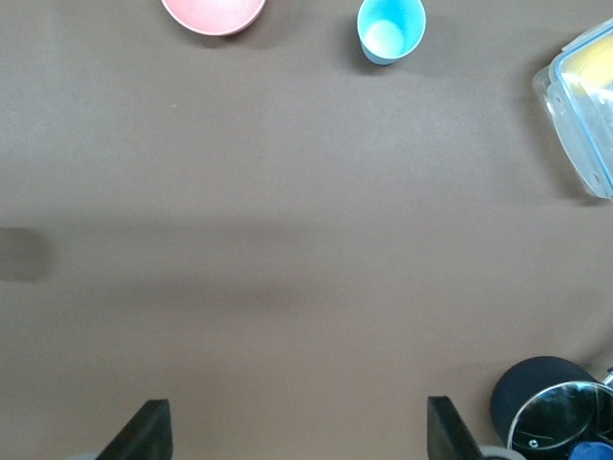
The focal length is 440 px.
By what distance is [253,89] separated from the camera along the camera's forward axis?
1.902ft

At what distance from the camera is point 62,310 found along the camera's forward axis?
647 millimetres

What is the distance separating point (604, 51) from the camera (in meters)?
0.48

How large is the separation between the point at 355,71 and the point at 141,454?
530mm

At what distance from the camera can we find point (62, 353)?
65.8cm

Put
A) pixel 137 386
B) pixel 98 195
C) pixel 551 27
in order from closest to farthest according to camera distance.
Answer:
1. pixel 551 27
2. pixel 98 195
3. pixel 137 386

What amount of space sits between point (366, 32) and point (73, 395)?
0.67m

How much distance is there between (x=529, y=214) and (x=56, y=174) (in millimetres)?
651

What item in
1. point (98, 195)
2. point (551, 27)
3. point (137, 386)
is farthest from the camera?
point (137, 386)

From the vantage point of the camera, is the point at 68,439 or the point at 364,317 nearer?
the point at 364,317

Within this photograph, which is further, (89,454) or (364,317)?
(89,454)

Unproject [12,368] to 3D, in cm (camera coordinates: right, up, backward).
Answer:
(-44.0, -20.8, -66.6)

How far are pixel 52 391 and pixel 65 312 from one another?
0.13 meters

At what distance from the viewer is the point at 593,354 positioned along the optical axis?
60.4 cm

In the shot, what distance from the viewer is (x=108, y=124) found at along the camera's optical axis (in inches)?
23.62

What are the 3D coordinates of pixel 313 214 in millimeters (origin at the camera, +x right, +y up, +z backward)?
(10, 21, -600)

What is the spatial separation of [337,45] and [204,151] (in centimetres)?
22.3

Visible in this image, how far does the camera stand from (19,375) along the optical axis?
66.7cm

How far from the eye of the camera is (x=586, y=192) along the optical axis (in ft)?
1.87

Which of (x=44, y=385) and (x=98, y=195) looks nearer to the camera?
(x=98, y=195)

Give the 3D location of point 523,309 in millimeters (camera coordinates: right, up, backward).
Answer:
(311, -114, -601)

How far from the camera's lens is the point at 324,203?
59.7cm

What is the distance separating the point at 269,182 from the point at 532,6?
40.5 centimetres
